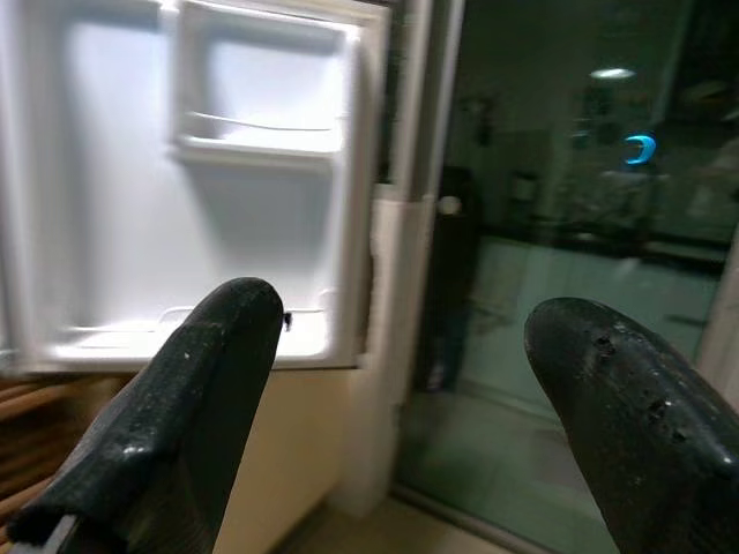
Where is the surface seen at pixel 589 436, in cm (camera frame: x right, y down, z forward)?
(3.7, 2.8, 7.8)

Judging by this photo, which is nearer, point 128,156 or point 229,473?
point 229,473

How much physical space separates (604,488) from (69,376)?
609 millimetres

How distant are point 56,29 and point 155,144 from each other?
5.06 inches

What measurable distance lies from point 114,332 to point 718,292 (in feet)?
3.061

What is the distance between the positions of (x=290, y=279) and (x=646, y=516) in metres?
0.538

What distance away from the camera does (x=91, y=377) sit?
1.824 feet

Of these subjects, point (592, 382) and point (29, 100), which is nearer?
point (592, 382)

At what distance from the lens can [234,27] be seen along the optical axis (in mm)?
486

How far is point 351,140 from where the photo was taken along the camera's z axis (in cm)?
51.8

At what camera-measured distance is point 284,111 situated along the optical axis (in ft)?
1.718

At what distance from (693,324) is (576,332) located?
107.0 centimetres

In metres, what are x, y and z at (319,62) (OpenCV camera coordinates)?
(-0.055, -0.237, 0.527)

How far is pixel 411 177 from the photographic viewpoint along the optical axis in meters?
1.054

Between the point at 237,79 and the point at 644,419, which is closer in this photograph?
the point at 644,419

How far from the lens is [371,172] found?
53.8 centimetres

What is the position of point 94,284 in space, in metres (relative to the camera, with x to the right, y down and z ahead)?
(-0.294, 0.014, 0.499)

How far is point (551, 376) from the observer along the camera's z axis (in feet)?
0.297

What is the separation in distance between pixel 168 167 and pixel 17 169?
13.5cm

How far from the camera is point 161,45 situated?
18.70 inches

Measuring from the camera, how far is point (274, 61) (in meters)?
0.512
